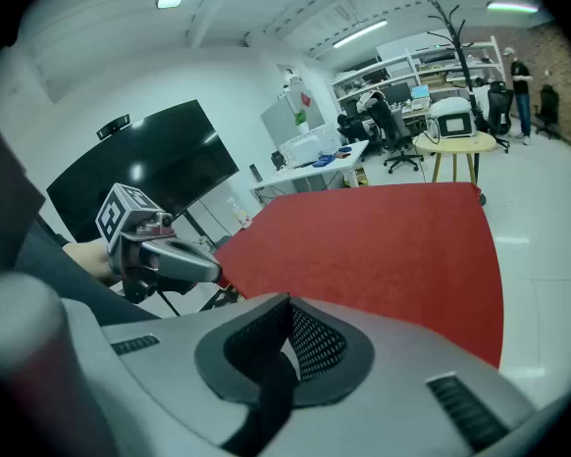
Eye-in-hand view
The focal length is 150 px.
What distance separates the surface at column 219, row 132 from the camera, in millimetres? 1339 mm.
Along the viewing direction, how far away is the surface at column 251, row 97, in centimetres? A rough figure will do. 150 cm.
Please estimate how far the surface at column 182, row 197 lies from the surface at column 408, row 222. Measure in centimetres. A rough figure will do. 121 cm.
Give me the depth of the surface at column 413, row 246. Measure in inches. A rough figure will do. 11 in.
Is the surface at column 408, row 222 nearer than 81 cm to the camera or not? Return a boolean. True
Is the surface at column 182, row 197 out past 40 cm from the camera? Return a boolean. True
